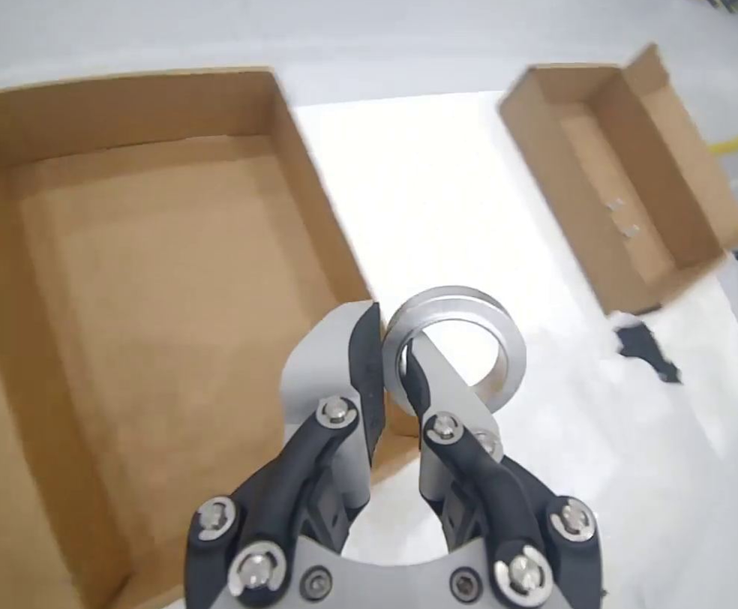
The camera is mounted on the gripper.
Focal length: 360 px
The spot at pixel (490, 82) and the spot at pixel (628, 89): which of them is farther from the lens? the spot at pixel (490, 82)
